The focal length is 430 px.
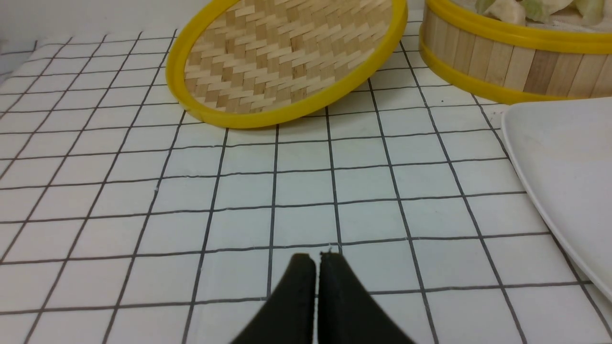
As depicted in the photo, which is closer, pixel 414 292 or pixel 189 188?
pixel 414 292

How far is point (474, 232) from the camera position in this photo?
298mm

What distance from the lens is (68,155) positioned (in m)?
0.369

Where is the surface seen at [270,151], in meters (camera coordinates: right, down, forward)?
(-0.032, -0.022, 0.368)

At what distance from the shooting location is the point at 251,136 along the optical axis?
0.385 m

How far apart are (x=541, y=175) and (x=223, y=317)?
25.5 centimetres

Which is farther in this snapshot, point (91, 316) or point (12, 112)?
point (12, 112)

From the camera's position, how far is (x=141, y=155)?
36.7 cm

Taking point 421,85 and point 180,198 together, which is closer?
point 180,198

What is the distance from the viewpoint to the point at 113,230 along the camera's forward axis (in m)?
0.305

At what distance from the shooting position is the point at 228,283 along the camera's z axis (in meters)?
0.271

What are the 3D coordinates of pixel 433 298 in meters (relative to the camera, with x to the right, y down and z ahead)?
(0.076, 0.073, 0.260)

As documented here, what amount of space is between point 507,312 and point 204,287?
7.13 inches

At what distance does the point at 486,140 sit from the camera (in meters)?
0.373

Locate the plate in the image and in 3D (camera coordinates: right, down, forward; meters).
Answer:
[564, 158], at (0.205, -0.015, 0.347)

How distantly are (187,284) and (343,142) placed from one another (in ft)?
0.588

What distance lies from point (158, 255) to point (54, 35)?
41.9cm

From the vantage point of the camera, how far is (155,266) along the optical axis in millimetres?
281
